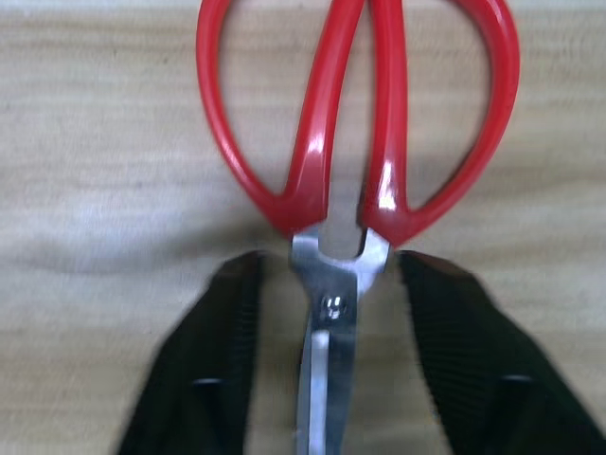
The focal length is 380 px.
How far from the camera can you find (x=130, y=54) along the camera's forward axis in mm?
97

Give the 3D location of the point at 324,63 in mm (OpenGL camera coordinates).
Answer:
(5, 40, -89)

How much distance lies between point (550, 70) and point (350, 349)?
94mm

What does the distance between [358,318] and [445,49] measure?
0.254 feet

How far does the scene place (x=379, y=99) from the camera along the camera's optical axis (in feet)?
0.302

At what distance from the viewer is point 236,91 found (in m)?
0.097

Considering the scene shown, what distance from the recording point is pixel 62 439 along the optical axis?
10.3 cm

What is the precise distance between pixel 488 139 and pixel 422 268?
1.53 inches

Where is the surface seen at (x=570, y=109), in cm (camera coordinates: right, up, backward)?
(7.5, 3.4, -10.4)

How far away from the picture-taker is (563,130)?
104mm

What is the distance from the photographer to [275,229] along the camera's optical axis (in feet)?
0.323

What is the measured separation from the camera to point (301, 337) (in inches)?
4.07

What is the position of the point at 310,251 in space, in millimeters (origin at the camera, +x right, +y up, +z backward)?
(2, -5, -99)

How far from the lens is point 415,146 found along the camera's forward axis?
10.2cm

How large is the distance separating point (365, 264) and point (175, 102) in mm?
67

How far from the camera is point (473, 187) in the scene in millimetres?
104

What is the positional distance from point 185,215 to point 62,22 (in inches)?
2.31

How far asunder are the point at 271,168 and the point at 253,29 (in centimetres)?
3.6
